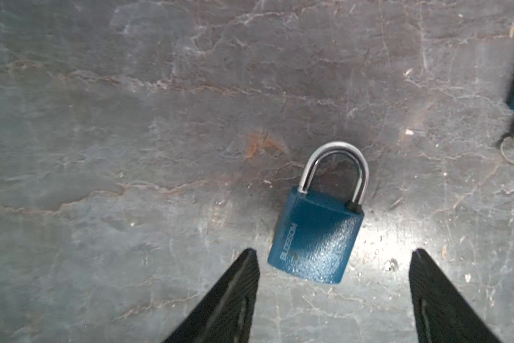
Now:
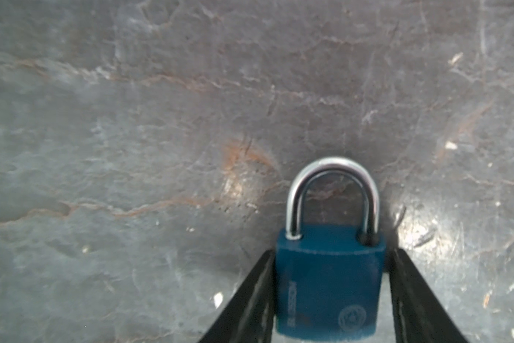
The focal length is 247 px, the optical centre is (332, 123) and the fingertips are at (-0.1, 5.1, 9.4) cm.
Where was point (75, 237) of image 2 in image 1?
[125, 213]
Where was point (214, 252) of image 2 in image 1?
[236, 221]
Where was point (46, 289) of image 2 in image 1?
[96, 261]
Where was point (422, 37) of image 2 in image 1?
[385, 58]
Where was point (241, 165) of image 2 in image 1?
[260, 150]
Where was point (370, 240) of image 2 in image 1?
[356, 207]
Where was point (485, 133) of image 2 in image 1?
[431, 122]
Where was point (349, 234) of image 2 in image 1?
[339, 202]
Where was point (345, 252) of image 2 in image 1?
[337, 210]
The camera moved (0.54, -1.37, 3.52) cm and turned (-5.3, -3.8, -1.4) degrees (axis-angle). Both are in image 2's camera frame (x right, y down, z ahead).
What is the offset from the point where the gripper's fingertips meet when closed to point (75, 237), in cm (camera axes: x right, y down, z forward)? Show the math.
Same point in image 1: (125, 213)
Lens distortion: small
Corrected for the turn = (125, 213) rotated by (5.3, 3.8, 1.4) degrees = (155, 180)
Parallax in x = 155 - 75 = 80 px
Pixels from centre = 155 - 332 = -177 px
Depth = (focal length × move right - pixels from centre × move ahead) / parallax = (247 × 0.54 - (-177) × 3.52) / 80 = (133.38 - (-623.04)) / 80 = 756.42 / 80 = 9.5 cm
Right of the camera ≈ -9.9 cm
Down from the camera ≈ 4.1 cm
Offset = (right, down, depth) - fingertips = (-9.9, 4.1, 9.5) - (-0.1, 5.1, 9.4) = (-9.8, -1.0, 0.1) cm
Would closing now pinch that exact spot? no
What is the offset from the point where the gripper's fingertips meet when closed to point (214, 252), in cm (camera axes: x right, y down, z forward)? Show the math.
Same point in image 1: (236, 221)
Lens distortion: small
Corrected for the turn = (236, 221) rotated by (5.3, 3.8, 1.4) degrees = (255, 192)
Parallax in y = 192 - 252 = -60 px
Pixels from centre = 192 - 123 = 69 px
Depth = (focal length × move down - pixels from centre × move ahead) / parallax = (247 × (-1.37) - 69 × 3.52) / (-60) = (-338.39 - 242.88) / (-60) = -581.27 / (-60) = 9.7 cm
Right of the camera ≈ -4.6 cm
Down from the camera ≈ 4.7 cm
Offset = (right, down, depth) - fingertips = (-4.6, 4.7, 9.7) - (-0.1, 5.1, 9.4) = (-4.5, -0.4, 0.3) cm
Would closing now pinch that exact spot? maybe
